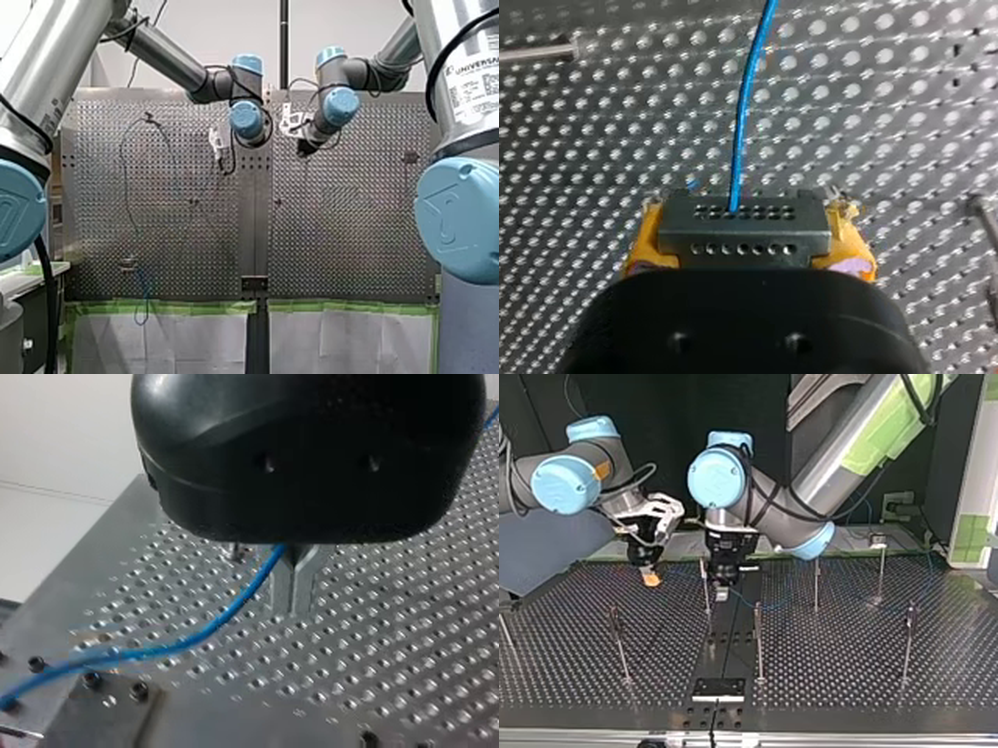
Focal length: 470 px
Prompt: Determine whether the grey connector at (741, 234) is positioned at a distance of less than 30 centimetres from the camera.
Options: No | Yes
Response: Yes

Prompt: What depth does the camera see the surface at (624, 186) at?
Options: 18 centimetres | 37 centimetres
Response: 37 centimetres

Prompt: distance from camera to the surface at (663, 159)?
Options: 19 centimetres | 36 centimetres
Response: 36 centimetres

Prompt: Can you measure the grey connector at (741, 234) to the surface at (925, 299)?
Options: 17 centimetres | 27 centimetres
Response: 27 centimetres

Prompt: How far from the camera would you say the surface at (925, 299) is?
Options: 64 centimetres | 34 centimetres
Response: 34 centimetres

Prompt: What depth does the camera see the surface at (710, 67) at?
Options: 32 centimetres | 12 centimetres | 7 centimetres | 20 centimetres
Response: 32 centimetres

